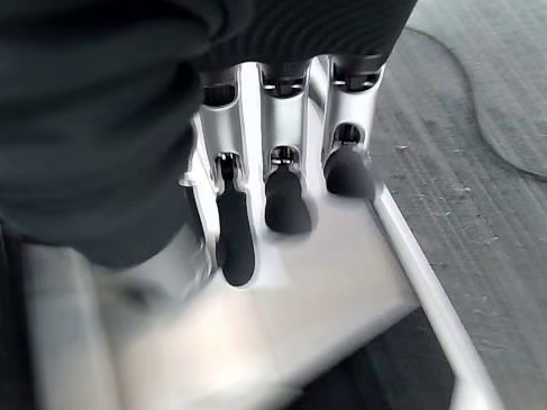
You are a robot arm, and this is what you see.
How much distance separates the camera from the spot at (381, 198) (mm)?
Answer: 206
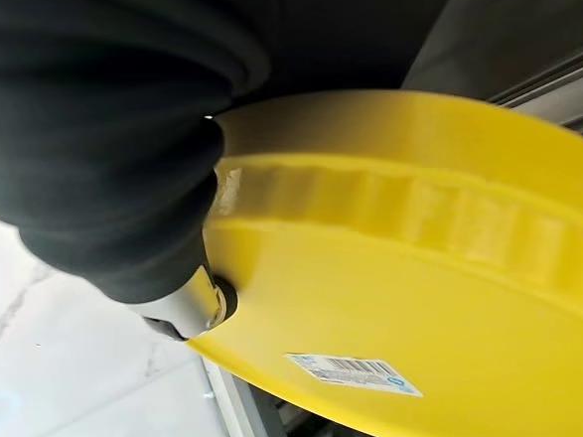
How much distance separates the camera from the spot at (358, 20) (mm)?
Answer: 72
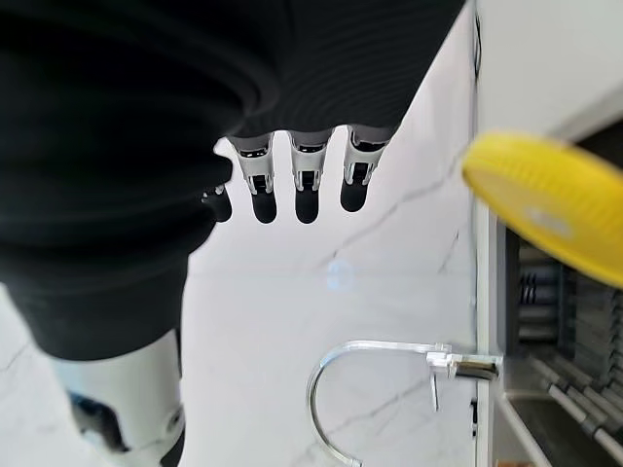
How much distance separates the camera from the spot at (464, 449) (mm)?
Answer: 633
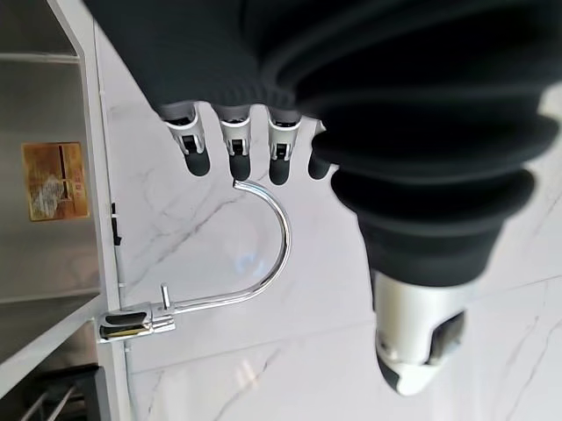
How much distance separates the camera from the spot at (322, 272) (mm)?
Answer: 618
